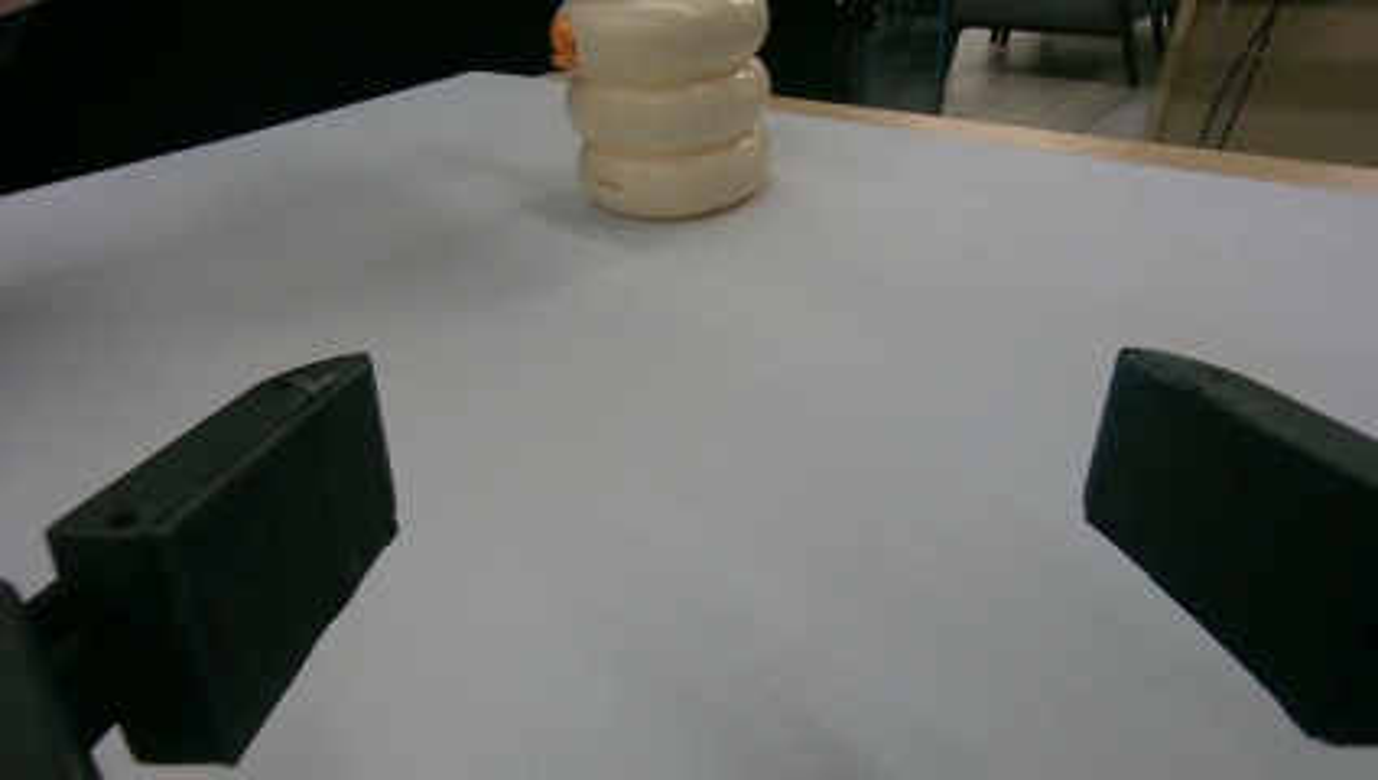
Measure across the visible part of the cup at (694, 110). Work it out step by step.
Physical span ~ 9.4 cm
Edge pixels: (570, 110), (765, 110)
Span in the image = 765 - 570 = 195 px
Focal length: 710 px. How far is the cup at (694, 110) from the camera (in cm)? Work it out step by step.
Depth = focal length * physical span / span in the image = 710 * 9.4 / 195 = 34.2 cm
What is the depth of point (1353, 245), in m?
0.270
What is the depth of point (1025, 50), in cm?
343.8
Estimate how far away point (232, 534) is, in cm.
6.1
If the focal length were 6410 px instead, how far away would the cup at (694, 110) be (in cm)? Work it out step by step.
Depth = focal length * physical span / span in the image = 6410 * 9.4 / 195 = 309.0 cm
